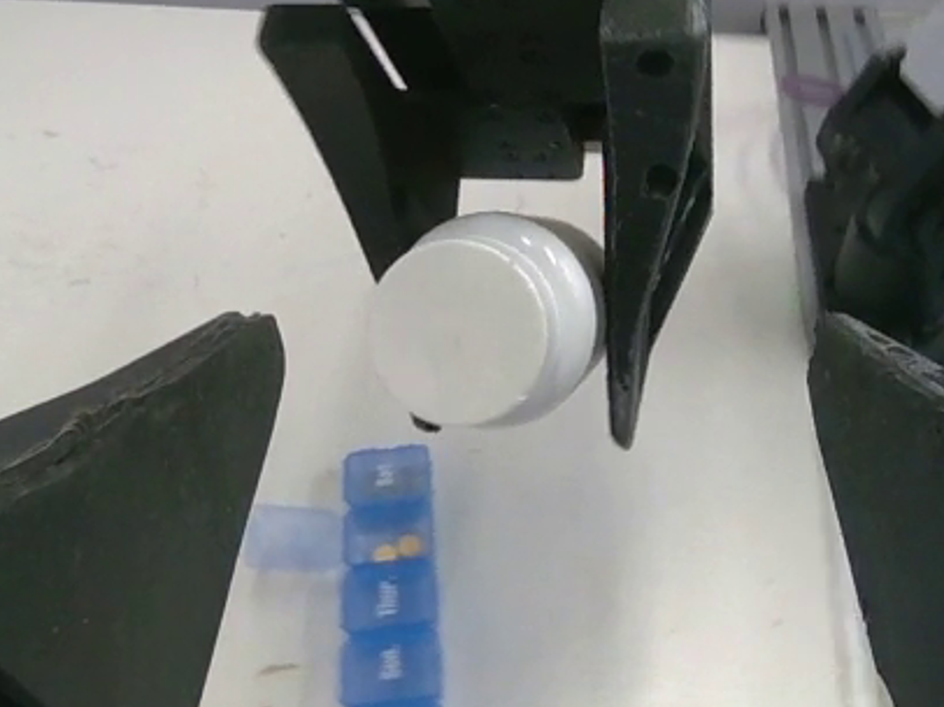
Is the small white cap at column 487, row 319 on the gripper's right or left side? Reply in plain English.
Relative to the gripper, the small white cap at column 487, row 319 is on the left.

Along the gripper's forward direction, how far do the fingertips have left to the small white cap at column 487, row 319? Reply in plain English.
The gripper's remaining advance to be level with the small white cap at column 487, row 319 is 2.2 cm.

